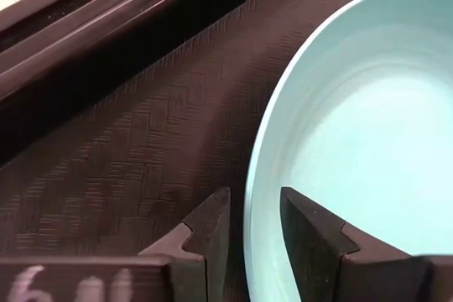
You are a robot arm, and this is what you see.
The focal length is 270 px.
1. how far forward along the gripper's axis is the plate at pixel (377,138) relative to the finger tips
about 5.9 cm
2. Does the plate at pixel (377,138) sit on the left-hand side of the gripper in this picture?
nope
